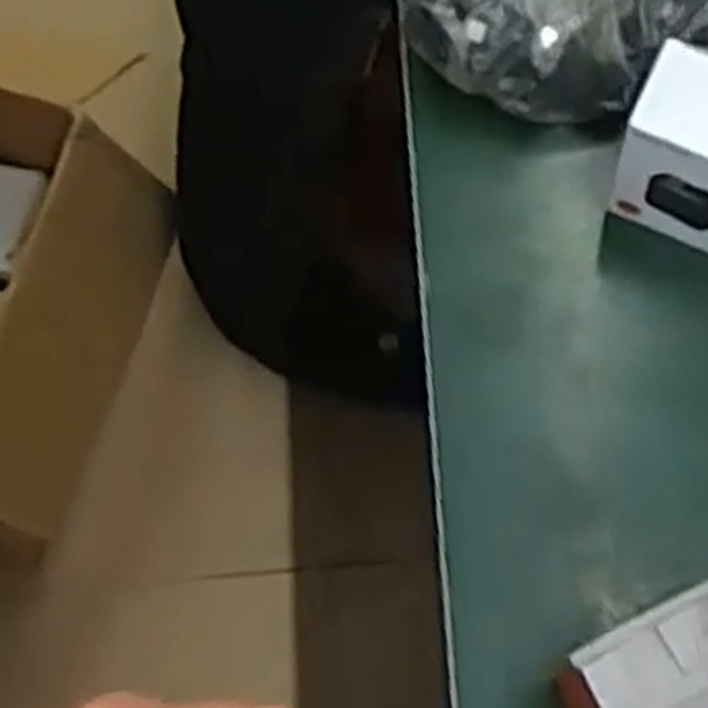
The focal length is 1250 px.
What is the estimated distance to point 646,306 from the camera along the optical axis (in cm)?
75.8

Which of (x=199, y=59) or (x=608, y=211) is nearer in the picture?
(x=608, y=211)

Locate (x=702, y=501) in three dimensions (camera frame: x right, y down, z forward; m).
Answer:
(0.204, 0.086, 0.734)

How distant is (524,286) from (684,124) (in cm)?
15.0

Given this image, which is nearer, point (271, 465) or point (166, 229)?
point (166, 229)

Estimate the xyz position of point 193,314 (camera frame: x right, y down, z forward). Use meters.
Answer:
(-0.177, -0.045, 1.412)

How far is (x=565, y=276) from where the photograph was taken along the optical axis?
0.762m

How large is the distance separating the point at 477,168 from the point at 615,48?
0.377 feet

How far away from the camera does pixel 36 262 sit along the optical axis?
4.385 ft

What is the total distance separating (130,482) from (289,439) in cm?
18.5

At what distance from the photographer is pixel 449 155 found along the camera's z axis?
2.532ft

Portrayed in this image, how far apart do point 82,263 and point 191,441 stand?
0.253 metres

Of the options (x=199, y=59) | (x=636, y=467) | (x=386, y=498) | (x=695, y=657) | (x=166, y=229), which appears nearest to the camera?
(x=695, y=657)

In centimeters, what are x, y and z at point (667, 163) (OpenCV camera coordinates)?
(17.4, -10.5, 67.8)

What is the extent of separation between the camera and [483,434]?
2.506 feet

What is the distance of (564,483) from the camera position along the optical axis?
75.3 centimetres

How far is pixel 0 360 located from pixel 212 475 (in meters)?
0.272

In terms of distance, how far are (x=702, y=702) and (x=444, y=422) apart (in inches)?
8.38

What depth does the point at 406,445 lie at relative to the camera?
4.753ft

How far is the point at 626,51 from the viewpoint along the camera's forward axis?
2.527 feet

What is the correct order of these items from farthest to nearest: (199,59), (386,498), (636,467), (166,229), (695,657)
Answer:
(386,498) > (166,229) > (199,59) > (636,467) > (695,657)

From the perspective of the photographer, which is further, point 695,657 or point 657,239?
point 657,239

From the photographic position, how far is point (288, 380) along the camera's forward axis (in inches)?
57.58
